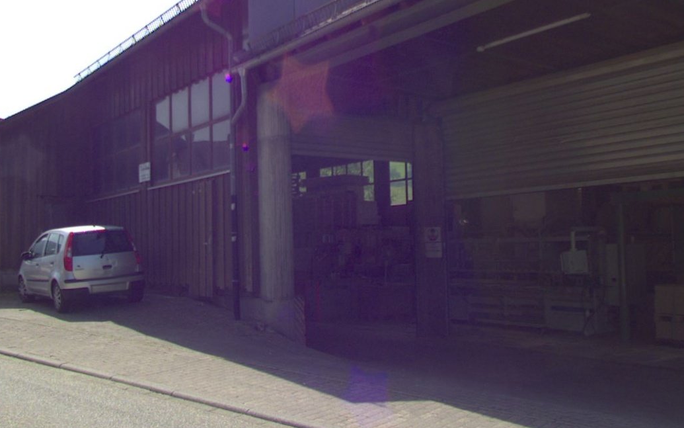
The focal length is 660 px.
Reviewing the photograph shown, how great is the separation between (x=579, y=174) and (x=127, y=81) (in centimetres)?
974

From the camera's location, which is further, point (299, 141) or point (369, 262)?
point (369, 262)

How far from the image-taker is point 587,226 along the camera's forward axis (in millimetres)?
15642

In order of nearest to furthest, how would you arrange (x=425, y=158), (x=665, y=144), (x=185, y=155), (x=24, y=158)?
(x=665, y=144)
(x=185, y=155)
(x=425, y=158)
(x=24, y=158)

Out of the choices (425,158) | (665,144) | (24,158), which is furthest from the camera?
(24,158)

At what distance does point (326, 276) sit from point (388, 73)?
23.6 feet

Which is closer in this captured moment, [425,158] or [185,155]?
[185,155]

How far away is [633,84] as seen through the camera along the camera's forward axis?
36.5ft

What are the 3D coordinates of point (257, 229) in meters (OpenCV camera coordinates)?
(-1.42, 0.26, 10.89)

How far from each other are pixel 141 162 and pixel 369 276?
23.8 feet

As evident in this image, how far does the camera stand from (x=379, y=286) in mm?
17637

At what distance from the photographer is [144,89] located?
14.2 metres

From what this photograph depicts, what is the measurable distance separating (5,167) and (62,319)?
257 inches

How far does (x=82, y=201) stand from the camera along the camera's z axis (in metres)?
16.9

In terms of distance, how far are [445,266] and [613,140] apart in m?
4.07

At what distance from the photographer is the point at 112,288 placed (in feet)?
38.5

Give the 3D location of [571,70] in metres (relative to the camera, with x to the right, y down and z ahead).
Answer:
(3.78, -2.33, 11.60)

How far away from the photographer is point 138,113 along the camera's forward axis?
1473 cm

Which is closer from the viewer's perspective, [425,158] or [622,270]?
[622,270]

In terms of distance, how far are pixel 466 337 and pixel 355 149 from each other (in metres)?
4.64

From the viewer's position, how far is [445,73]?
39.2 ft

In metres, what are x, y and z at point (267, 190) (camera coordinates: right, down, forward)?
(-1.23, -0.37, 10.76)

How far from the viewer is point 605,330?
13.9 m
